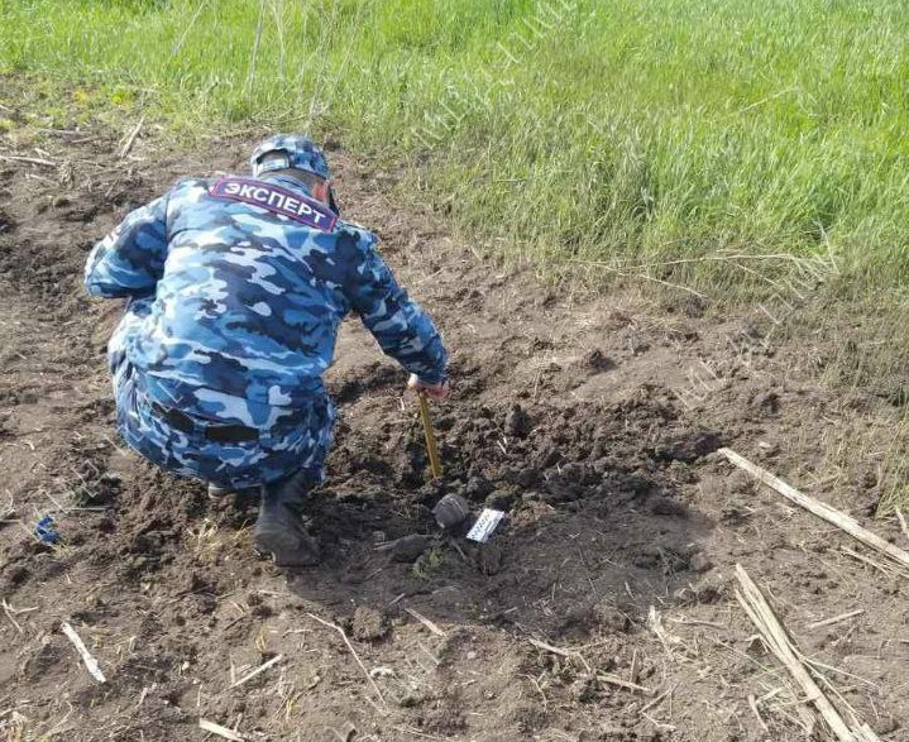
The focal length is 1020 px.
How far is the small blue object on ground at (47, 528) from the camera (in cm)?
351.8
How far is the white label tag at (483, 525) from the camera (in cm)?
367.6
